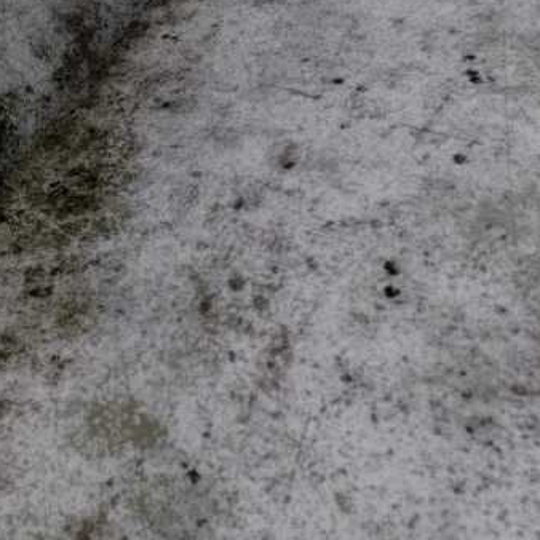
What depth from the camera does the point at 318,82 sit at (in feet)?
3.27

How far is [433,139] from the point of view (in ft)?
2.77

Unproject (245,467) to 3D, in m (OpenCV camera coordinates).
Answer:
(-0.03, 0.25, 0.68)

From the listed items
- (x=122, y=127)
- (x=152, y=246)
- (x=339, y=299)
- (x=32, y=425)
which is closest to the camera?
(x=339, y=299)

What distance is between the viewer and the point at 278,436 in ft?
2.24

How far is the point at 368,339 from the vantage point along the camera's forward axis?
71 cm

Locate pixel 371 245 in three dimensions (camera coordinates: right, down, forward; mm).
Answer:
(159, -40, 780)

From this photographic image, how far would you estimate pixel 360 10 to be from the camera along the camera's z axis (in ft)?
3.51

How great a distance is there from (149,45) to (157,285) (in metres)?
0.68

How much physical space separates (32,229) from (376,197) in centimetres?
67

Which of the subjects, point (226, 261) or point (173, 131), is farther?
point (173, 131)

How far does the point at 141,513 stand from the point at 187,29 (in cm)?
104

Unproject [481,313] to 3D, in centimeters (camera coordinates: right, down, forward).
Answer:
(29, 6, 68)

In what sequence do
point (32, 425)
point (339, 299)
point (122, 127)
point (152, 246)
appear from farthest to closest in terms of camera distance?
1. point (122, 127)
2. point (152, 246)
3. point (32, 425)
4. point (339, 299)

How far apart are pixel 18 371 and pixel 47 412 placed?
103 millimetres

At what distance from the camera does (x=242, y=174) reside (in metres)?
0.93

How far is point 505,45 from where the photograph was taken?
90 centimetres

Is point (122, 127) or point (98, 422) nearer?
point (98, 422)

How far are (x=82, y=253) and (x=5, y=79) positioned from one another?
0.43m

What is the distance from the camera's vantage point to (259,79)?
3.45 ft

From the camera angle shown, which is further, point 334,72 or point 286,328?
point 334,72

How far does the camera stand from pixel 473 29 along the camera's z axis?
944mm

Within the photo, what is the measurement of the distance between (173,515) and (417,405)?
1.12 ft
